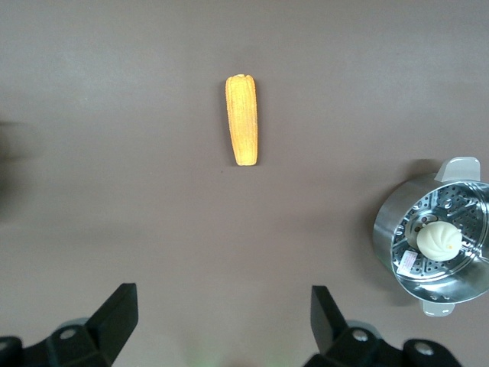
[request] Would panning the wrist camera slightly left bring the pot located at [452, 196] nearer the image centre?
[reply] no
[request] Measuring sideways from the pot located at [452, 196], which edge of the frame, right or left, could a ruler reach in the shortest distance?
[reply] right
